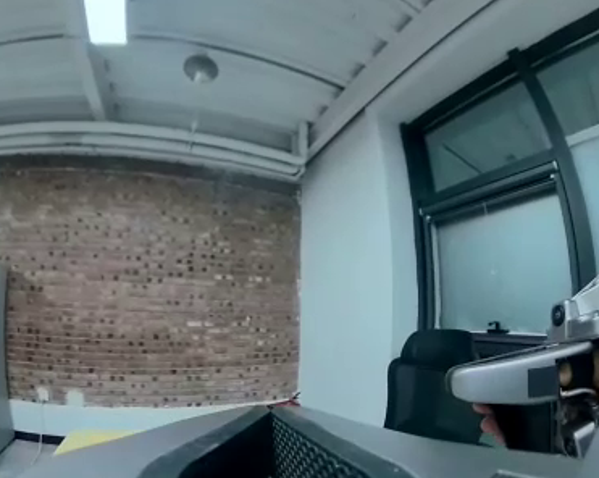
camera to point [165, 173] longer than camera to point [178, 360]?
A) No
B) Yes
B) Yes
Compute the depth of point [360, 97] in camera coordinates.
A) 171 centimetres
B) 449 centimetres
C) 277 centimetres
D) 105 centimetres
A) 171 centimetres
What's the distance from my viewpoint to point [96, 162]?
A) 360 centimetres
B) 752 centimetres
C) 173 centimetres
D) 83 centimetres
C) 173 centimetres
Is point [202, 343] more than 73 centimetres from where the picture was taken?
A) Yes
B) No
A) Yes
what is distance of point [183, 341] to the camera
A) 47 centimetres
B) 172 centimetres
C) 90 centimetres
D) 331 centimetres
B) 172 centimetres
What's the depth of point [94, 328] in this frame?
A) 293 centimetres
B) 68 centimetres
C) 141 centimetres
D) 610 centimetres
C) 141 centimetres
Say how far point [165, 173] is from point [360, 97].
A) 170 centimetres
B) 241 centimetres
A) 170 centimetres
